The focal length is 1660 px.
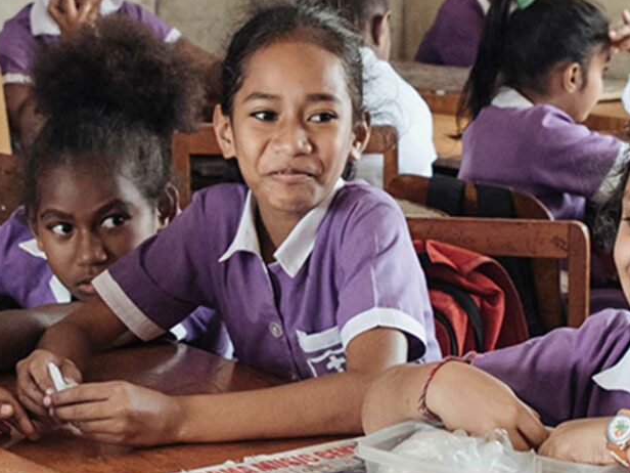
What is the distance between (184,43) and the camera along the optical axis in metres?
3.13

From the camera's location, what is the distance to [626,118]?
13.3 feet

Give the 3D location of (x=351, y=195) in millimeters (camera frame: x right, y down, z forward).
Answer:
(45, -51, 2039)

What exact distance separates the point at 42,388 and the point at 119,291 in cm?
34

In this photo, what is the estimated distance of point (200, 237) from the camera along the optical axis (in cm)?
213

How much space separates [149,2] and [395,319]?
4202mm

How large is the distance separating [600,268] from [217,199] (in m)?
1.26

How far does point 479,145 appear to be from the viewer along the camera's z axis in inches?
133

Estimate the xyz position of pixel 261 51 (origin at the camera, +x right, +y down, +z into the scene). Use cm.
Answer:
(-7, -23, 204)

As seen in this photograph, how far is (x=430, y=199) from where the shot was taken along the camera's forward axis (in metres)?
2.89

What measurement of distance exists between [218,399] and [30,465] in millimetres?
228

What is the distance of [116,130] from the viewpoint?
235cm

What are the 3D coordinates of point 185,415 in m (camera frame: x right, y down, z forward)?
(-0.13, 0.18, 1.69)

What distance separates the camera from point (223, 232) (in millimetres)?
2128

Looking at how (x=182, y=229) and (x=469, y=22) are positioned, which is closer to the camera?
(x=182, y=229)

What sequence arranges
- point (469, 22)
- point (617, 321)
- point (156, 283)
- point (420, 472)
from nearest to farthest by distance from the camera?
point (420, 472), point (617, 321), point (156, 283), point (469, 22)

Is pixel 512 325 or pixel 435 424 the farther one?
pixel 512 325

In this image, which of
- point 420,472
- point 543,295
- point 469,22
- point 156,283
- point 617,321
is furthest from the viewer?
point 469,22

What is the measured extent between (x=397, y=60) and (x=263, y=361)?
4.23m

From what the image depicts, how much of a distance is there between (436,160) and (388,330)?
6.47ft

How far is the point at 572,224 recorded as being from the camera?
2455mm

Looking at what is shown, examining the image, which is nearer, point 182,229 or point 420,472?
point 420,472

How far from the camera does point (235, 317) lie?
2142 mm
